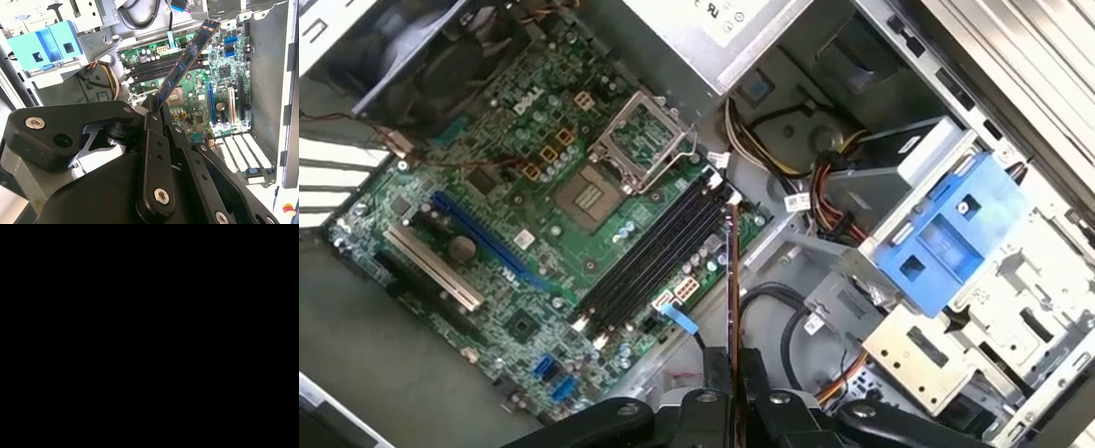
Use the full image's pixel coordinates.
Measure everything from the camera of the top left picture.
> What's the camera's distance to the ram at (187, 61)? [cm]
13.2
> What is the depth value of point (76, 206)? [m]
0.056
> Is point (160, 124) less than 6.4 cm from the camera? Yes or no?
No.
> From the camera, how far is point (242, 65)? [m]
0.355
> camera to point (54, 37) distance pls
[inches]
8.3
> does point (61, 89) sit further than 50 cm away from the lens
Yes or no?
No.
